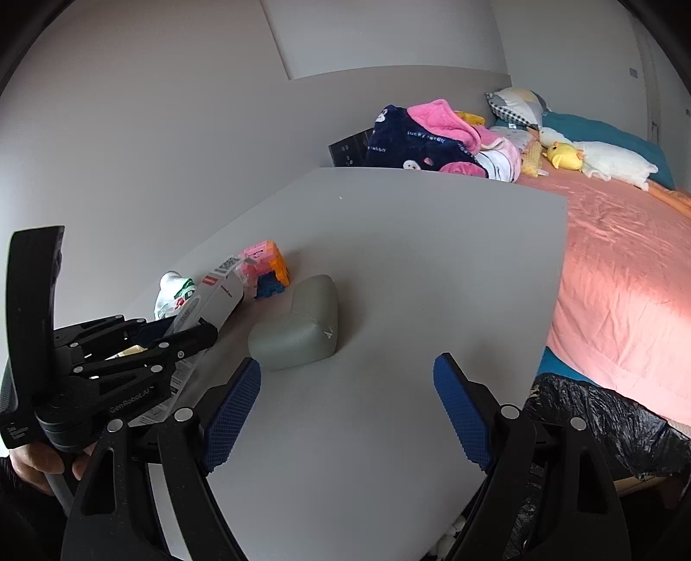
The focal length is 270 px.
Q: is the spot at (175, 332) closer than 200 millimeters to the camera
(A) Yes (B) No
A: (A)
Q: Camera-to-spot at (162, 239) range?
(A) 365 millimeters (B) 1337 millimeters (C) 699 millimeters (D) 2557 millimeters
A: (A)
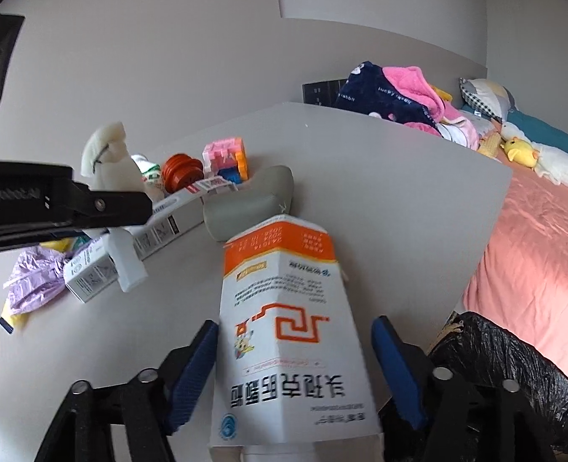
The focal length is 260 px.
Q: is the spot at (137, 265) closer than 170 millimeters to the camera
(A) Yes (B) No
A: (A)
Q: Camera-to-spot at (478, 104) range?
(A) 3474 millimeters (B) 2016 millimeters (C) 1170 millimeters (D) 5987 millimeters
A: (C)
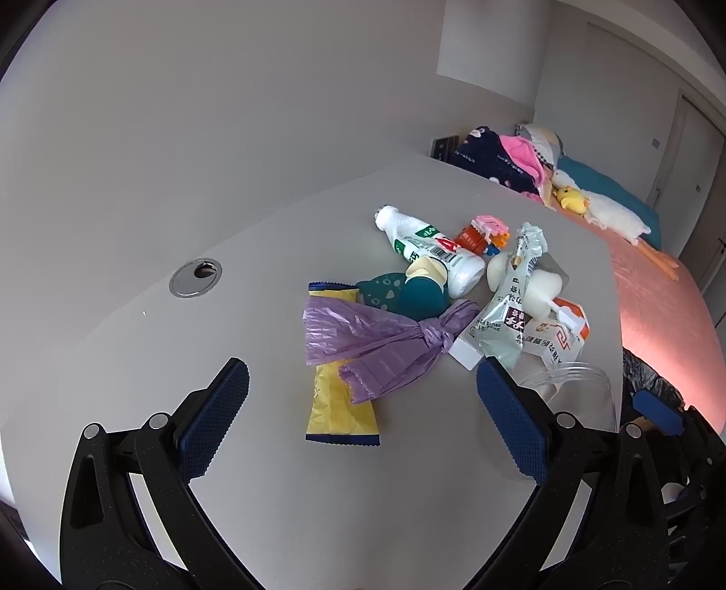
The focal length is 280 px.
Q: is the spot at (335, 131) closer than 200 millimeters to the camera
(A) Yes (B) No
A: (B)
Q: Camera-to-spot at (467, 413) range?
(A) 443 millimeters (B) 190 millimeters (C) 675 millimeters (D) 290 millimeters
A: (B)
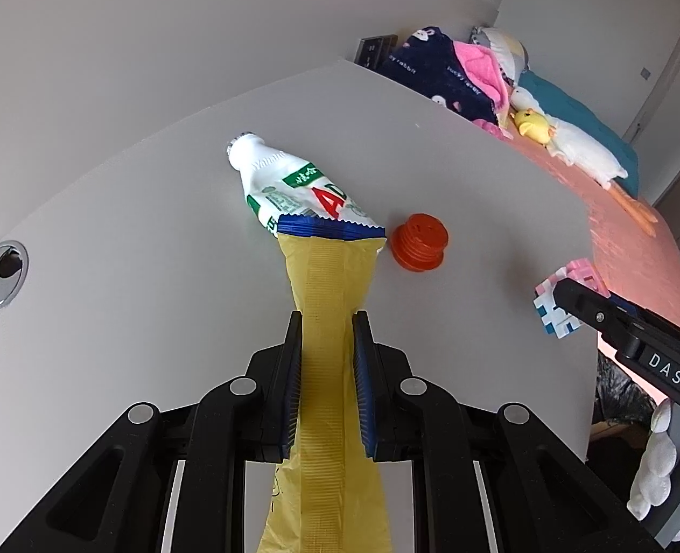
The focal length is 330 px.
Q: is the spot at (189, 89) closer than 500 millimeters to the camera
(A) Yes (B) No
A: (A)
Q: Camera-to-spot at (601, 119) range?
(A) 930 millimeters (B) 431 millimeters (C) 2006 millimeters (D) 200 millimeters
A: (C)
